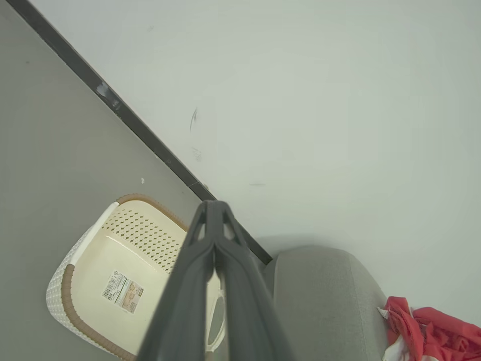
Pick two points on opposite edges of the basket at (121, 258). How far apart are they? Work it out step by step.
Physical size ≈ 21.7 cm
Edge pixels: (83, 338), (151, 199)
Size in the image = √((151 - 83)² + (338 - 199)²) = 155 px
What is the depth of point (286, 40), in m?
0.439
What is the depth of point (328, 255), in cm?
66.6
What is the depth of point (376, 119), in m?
0.486
